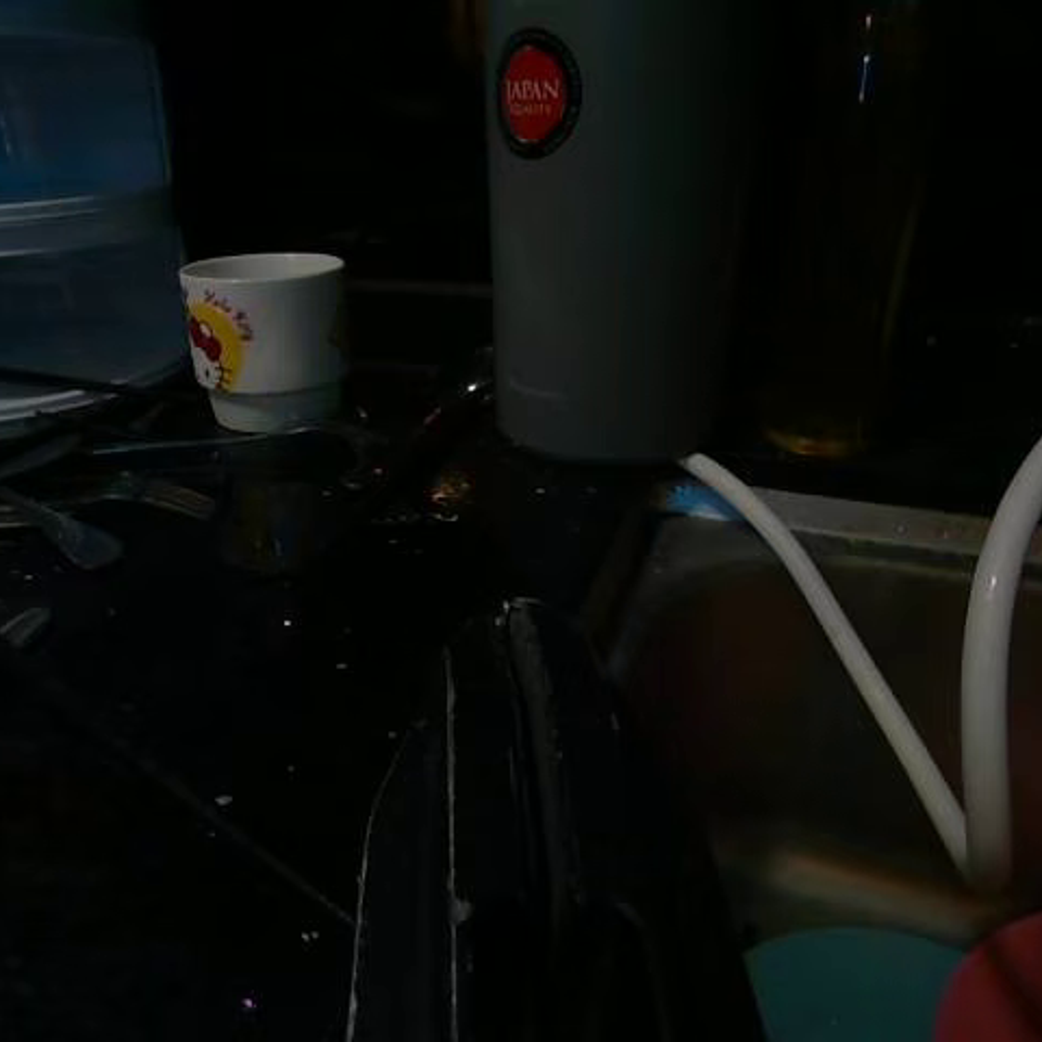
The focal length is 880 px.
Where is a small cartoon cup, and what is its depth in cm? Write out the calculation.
Pixel: (263, 313)
Endpoints: (191, 344), (341, 341)
Span in pixels = sqrt((341 - 191)^2 + (344 - 341)^2) = 150 px
Actual span: about 7.8 cm
Depth = focal length * actual span / span in pixels = 880 * 7.8 / 150 = 45.8 cm
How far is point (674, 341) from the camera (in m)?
0.397
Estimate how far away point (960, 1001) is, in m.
0.389
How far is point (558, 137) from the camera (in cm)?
36.5
